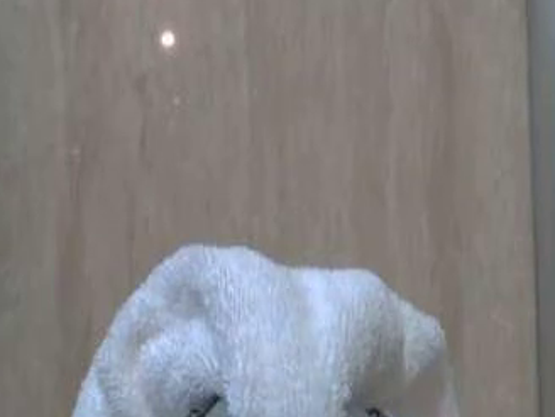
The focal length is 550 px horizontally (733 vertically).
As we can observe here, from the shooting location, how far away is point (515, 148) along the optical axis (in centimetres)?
43.1

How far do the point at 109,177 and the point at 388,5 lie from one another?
0.232m

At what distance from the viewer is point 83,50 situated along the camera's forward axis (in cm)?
40.5

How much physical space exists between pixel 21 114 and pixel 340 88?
0.797 feet

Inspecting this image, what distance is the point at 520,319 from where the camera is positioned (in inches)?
16.81

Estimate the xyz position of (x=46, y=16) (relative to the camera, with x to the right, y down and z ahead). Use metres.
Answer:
(-0.175, -0.109, 0.405)

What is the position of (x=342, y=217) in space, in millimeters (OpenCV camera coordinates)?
(47, 5, 417)

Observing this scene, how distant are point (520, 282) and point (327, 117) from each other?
17.5 centimetres

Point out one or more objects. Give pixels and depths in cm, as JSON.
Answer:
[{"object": "towel", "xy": [268, 341], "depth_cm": 15.0}]

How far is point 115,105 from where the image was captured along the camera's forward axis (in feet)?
1.329

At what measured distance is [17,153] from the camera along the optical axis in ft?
1.335

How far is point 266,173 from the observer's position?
41.3 cm

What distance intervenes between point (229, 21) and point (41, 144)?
0.517 feet

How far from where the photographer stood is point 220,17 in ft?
1.357

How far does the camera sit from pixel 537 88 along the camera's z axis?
0.434 m
